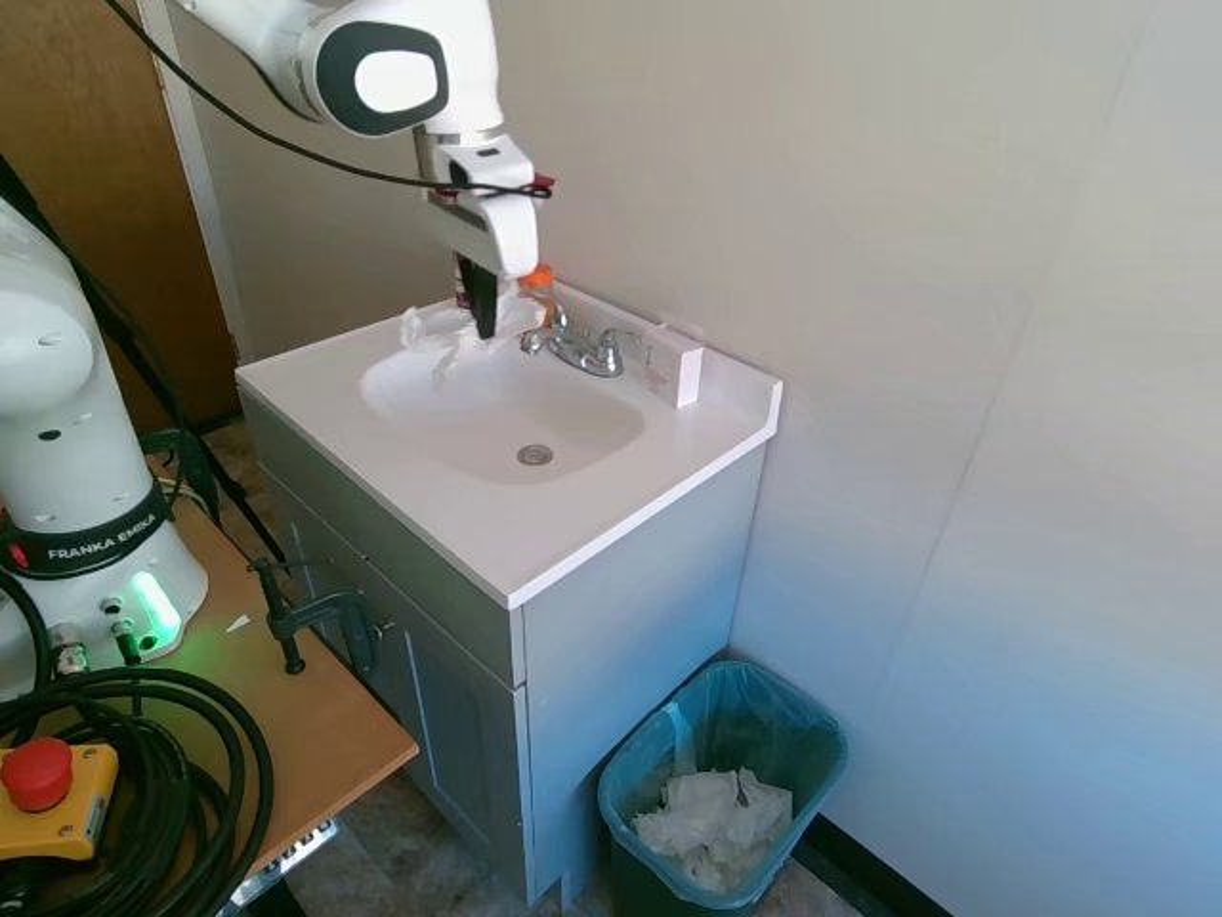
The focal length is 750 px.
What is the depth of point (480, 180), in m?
0.665
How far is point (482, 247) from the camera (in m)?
0.728
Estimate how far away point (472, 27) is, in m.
0.646
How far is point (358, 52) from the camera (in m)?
0.589
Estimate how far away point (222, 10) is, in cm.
62.2
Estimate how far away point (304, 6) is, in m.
0.657
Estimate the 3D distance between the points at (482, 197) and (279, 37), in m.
0.216
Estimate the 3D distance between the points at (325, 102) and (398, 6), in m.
0.098
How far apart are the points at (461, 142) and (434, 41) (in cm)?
8.6
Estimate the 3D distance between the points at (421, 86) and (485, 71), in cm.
7.3
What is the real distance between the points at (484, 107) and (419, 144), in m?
0.071
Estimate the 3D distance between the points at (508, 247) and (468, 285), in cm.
12.5
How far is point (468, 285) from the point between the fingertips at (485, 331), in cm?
5.6
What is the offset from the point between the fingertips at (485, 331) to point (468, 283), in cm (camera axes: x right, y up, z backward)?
-1.3, 4.6, 3.3
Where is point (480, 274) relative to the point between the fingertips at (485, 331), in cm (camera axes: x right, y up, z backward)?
0.4, 4.9, 6.0
